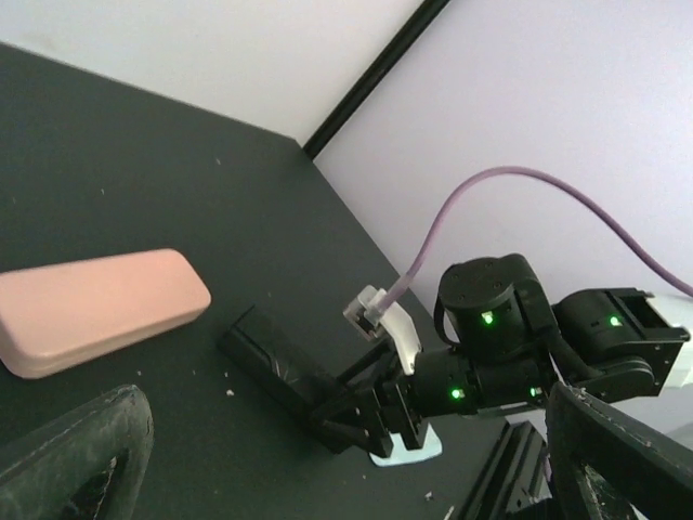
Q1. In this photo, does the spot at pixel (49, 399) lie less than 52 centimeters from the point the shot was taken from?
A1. yes

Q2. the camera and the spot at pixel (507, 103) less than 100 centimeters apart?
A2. yes

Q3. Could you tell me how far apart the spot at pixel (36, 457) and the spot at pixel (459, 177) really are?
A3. about 84.0 centimeters

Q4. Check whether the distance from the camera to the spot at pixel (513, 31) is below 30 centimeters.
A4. no

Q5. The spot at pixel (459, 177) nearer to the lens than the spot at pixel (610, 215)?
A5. no

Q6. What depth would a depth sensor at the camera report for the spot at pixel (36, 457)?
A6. about 6.2 centimeters

